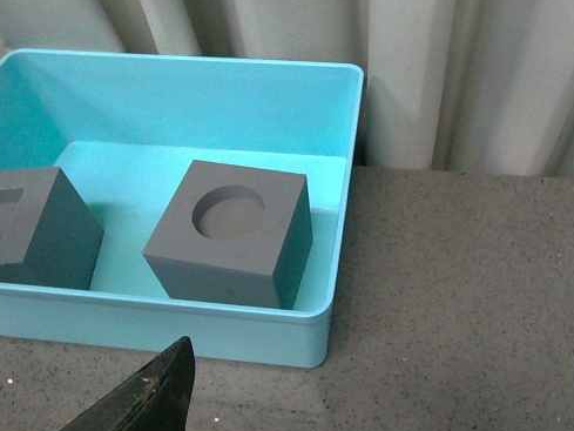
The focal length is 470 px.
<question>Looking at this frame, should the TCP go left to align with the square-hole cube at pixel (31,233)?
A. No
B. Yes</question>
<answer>B. Yes</answer>
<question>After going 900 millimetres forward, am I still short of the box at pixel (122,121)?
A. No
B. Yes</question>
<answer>A. No</answer>
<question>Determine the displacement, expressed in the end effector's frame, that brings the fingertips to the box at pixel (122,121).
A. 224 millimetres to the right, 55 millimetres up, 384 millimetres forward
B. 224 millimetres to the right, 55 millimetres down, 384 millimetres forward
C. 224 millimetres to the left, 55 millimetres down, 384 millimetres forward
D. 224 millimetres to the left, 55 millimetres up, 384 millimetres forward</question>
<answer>C. 224 millimetres to the left, 55 millimetres down, 384 millimetres forward</answer>
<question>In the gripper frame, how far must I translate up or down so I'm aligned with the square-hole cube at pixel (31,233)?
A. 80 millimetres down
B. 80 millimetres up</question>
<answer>A. 80 millimetres down</answer>
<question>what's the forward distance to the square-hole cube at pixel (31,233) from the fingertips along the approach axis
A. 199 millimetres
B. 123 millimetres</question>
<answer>A. 199 millimetres</answer>
